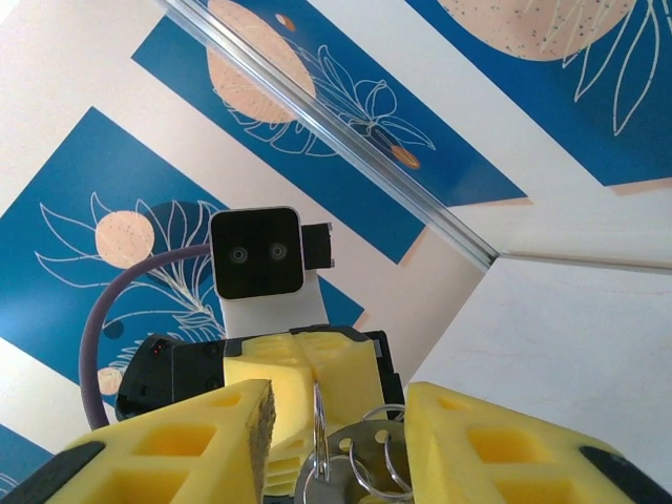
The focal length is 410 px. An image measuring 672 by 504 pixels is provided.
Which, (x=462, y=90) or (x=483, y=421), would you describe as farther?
(x=462, y=90)

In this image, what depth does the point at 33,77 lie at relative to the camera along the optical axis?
704 mm

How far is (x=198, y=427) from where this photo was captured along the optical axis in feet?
0.23

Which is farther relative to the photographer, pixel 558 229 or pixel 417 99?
pixel 558 229

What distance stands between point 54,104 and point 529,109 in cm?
75.6

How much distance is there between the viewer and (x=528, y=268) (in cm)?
67.7

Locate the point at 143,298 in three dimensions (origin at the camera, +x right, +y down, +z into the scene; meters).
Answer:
(-0.346, 0.085, 0.746)

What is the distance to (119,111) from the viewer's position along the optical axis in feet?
2.39

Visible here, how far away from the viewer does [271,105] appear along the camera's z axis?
0.77 metres

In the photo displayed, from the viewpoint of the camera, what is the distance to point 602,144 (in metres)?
0.37

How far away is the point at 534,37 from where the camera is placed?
1.060ft

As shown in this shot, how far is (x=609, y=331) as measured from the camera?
46.6 cm

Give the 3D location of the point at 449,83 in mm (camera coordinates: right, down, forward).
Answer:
(126, -184, 447)

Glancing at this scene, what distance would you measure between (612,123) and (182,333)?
0.71 metres

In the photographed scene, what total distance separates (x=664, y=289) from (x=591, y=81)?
0.855 ft

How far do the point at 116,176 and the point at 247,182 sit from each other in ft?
0.76

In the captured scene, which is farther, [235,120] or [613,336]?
[235,120]
